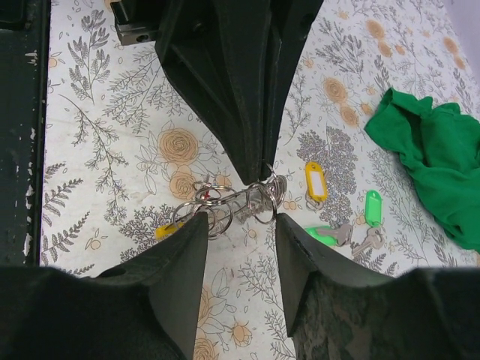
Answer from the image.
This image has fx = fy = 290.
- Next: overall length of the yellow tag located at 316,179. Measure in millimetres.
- 47 millimetres
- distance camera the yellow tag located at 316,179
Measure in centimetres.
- 33.3 centimetres
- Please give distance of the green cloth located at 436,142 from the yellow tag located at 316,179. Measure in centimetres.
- 18.1 centimetres
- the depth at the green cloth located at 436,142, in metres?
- 0.378 metres
